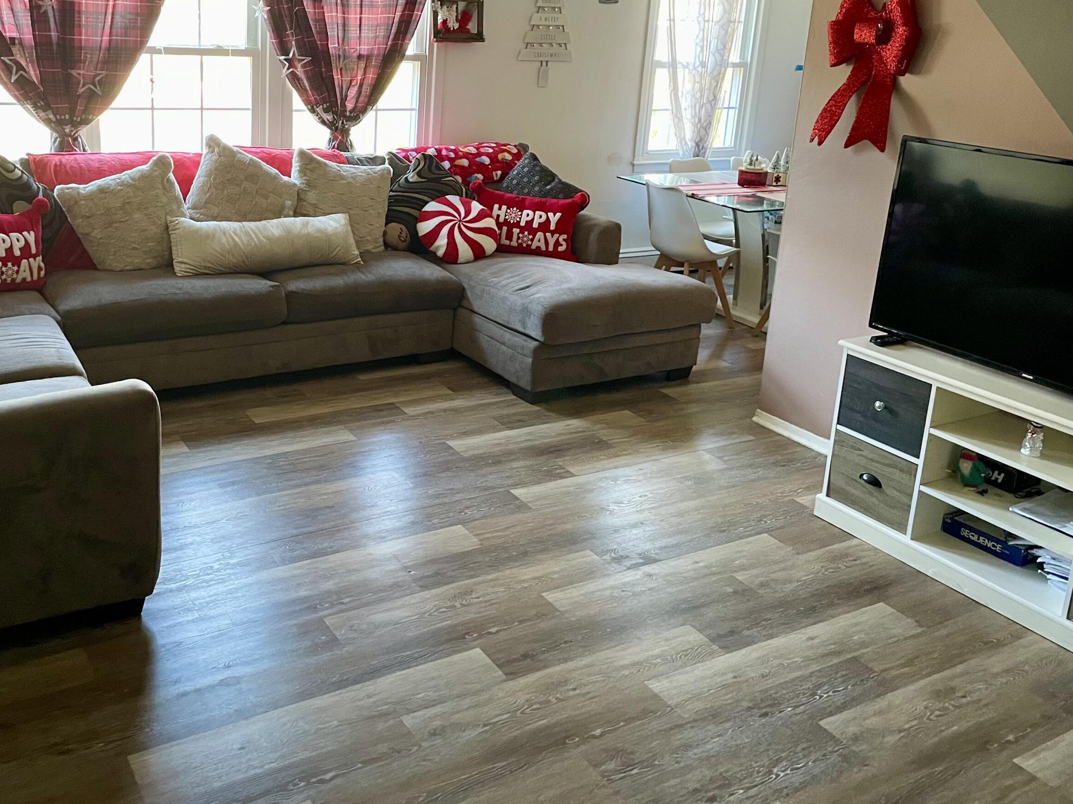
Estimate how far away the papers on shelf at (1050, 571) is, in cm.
281.1
